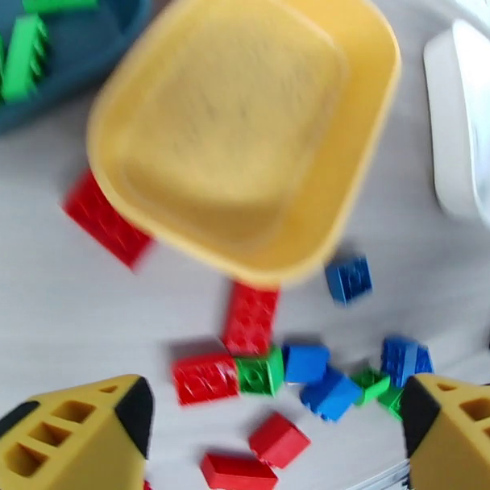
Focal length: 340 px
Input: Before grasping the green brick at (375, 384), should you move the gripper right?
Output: yes
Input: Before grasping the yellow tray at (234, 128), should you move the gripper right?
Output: no
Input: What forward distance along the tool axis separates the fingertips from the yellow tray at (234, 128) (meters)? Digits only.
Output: 0.200
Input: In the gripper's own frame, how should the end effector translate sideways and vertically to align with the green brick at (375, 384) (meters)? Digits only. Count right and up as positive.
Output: 0.105, -0.181
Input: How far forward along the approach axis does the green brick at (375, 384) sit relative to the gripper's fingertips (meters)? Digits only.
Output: 0.140
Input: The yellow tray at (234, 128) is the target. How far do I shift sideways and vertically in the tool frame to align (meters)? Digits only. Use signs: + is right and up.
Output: -0.026, 0.043
